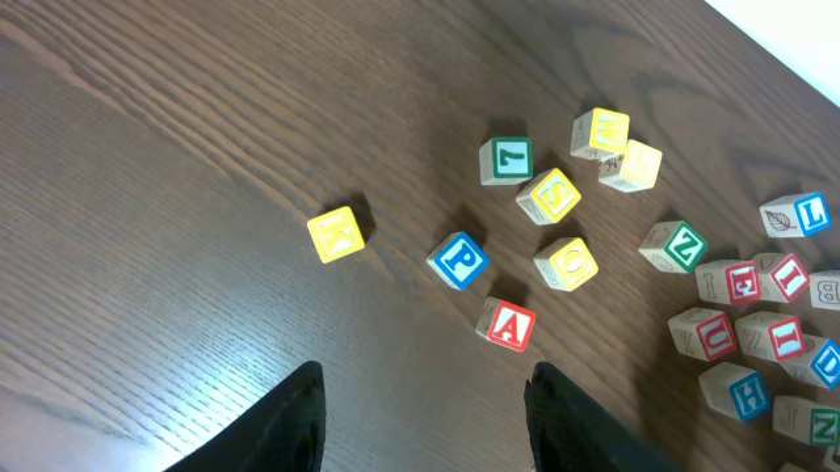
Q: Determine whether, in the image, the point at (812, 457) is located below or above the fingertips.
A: Below.
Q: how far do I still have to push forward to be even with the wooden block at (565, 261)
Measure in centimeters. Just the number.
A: 19.8
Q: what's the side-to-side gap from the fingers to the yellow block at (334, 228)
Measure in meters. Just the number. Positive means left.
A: 0.058
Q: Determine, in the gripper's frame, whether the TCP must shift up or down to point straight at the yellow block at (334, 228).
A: down
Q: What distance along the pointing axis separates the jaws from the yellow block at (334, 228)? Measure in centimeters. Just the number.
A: 18.4
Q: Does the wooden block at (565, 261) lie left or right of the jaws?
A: right
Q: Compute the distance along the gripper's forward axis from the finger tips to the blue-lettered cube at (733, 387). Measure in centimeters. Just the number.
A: 17.1
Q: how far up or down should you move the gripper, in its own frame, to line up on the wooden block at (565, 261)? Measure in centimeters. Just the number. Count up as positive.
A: -7.9
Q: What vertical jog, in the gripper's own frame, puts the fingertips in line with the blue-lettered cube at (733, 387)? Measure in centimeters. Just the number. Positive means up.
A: -17.6
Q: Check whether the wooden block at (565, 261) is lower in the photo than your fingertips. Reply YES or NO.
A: NO.
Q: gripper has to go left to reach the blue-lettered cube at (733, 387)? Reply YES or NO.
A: NO.
